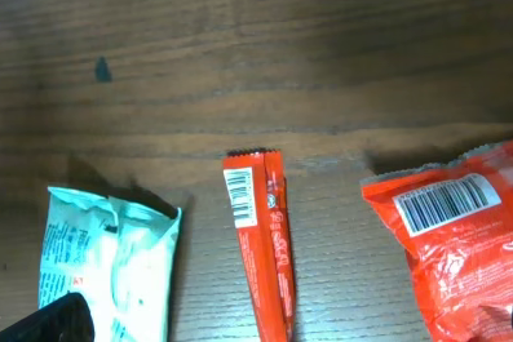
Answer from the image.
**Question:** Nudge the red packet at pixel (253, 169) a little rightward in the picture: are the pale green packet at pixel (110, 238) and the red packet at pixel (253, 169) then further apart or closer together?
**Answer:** further apart

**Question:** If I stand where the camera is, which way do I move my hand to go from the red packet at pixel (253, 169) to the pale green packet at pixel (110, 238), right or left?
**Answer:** left

